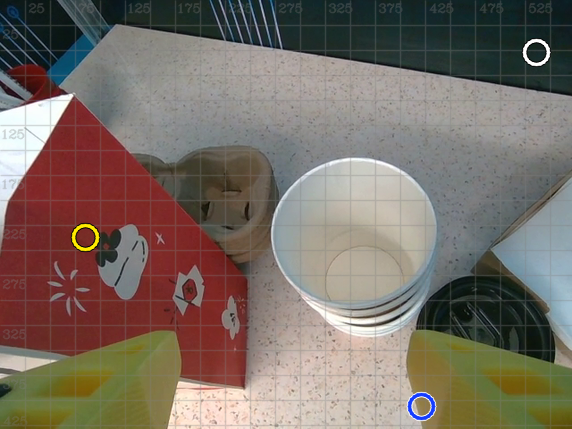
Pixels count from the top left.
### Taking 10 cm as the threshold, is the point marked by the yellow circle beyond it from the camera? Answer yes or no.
yes

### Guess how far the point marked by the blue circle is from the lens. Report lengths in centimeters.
roughly 8.5 cm

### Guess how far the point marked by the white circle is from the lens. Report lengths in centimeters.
roughly 38.2 cm

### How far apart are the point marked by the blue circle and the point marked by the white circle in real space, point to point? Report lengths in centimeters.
roughly 44.6 cm

